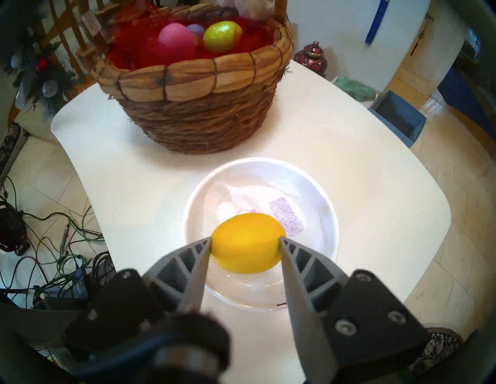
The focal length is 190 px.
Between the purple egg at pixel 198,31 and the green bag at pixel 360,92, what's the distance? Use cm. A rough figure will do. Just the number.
118
